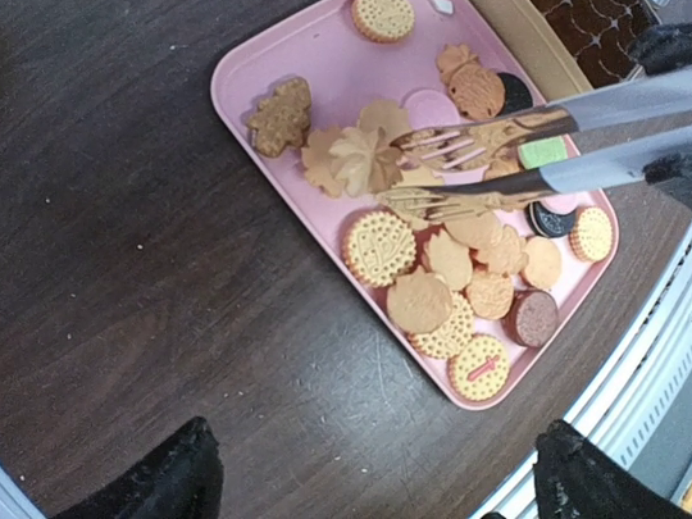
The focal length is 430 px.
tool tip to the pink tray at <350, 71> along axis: 9.7 in
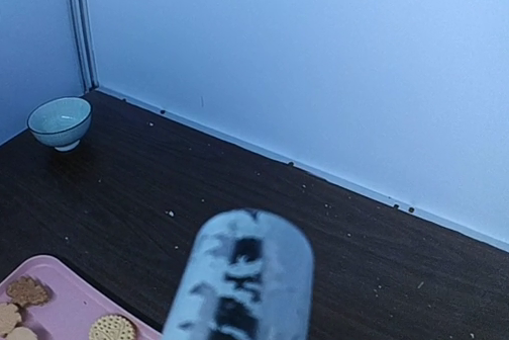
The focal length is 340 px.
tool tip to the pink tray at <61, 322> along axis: 5.3 in
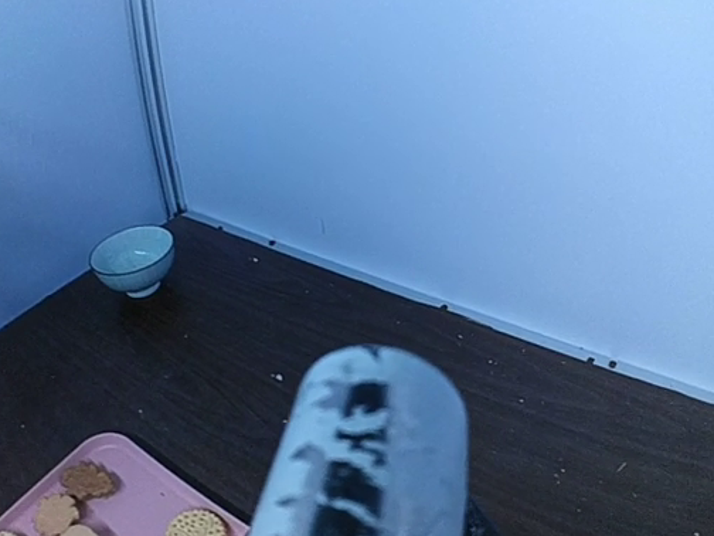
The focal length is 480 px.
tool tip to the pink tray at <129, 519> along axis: 5.6 in
